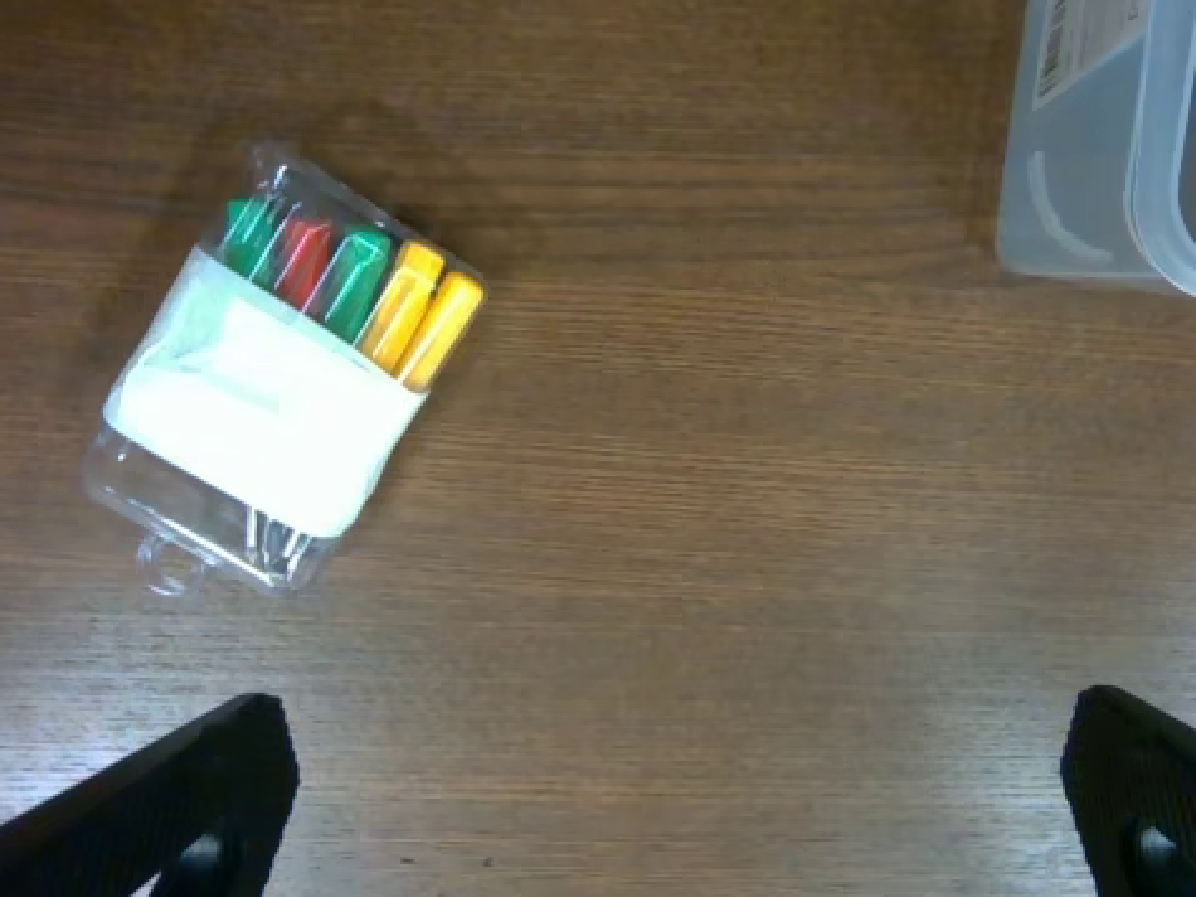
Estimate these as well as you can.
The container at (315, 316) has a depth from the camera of 8.6 inches.
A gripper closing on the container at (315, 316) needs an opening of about 2.7 inches.
